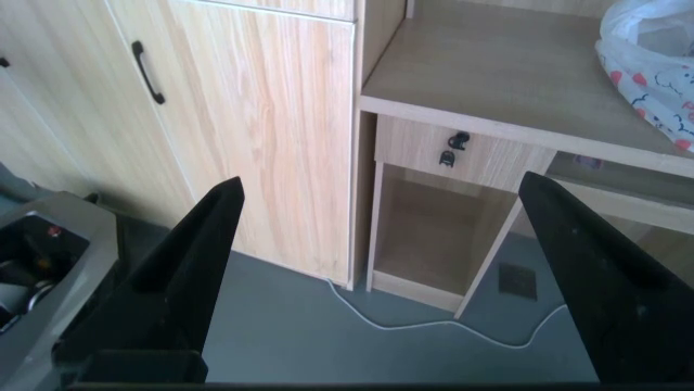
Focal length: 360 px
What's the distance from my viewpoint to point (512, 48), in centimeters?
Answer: About 70.0 cm.
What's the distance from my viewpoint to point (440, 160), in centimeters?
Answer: About 62.3 cm.
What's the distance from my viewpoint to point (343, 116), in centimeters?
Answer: About 62.7 cm.
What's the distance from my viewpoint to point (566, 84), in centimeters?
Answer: About 62.2 cm.
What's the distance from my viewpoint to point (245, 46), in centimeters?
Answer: About 58.2 cm.
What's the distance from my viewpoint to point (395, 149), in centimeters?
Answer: About 66.0 cm.
